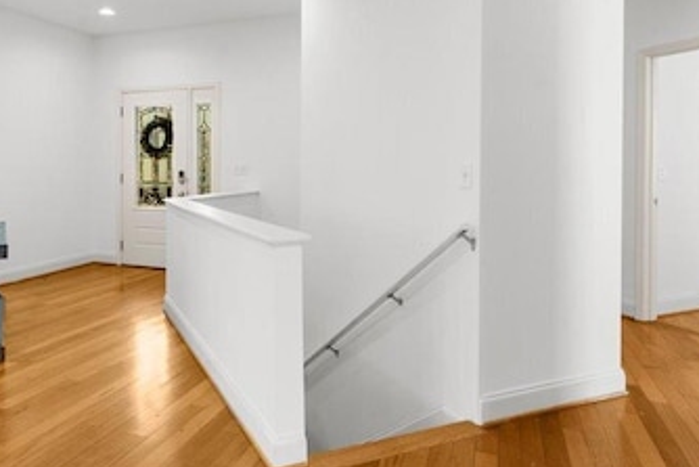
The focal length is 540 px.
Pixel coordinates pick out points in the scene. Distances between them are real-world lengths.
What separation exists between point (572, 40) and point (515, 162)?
747 millimetres

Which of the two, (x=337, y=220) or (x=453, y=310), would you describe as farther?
(x=337, y=220)

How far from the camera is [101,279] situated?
5938 millimetres

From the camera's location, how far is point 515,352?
2.97 metres

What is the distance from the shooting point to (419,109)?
10.3 feet

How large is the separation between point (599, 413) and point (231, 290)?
202 centimetres

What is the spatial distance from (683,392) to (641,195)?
67.8 inches

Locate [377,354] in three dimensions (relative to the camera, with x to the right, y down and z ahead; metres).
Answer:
(0.16, 0.76, 3.65)

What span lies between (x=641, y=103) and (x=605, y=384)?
2.43 m

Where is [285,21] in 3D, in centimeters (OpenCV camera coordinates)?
(-76, -246, 597)

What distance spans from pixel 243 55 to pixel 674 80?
4.31 m

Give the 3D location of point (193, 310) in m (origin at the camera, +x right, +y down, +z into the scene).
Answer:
(-1.12, 0.53, 3.81)

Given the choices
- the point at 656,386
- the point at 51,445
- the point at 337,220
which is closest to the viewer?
the point at 51,445

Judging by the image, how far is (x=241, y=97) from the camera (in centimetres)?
619

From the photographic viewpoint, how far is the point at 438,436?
278 centimetres

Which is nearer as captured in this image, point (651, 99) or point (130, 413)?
point (130, 413)

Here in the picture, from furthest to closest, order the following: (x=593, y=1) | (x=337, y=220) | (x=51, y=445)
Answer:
1. (x=337, y=220)
2. (x=593, y=1)
3. (x=51, y=445)

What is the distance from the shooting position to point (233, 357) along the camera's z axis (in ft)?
9.72

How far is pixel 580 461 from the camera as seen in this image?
2.61 metres

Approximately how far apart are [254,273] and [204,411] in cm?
86

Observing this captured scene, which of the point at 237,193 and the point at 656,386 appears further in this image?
the point at 237,193

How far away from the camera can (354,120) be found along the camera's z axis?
12.7 ft

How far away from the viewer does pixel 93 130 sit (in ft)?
21.8
